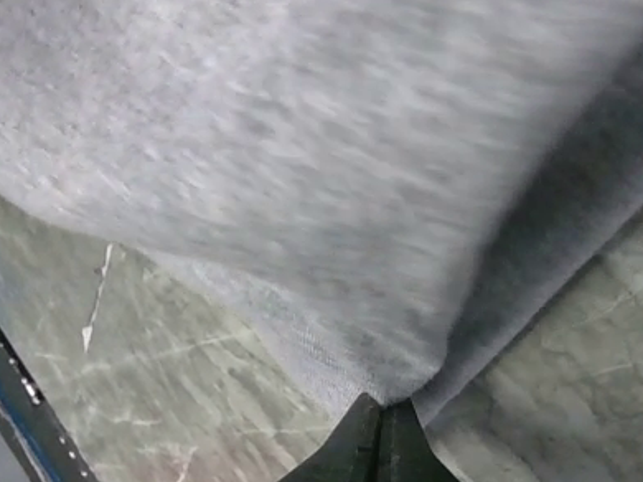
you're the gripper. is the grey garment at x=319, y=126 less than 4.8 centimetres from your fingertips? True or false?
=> false
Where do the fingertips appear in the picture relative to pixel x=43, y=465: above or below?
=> above
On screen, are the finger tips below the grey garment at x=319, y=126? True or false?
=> true
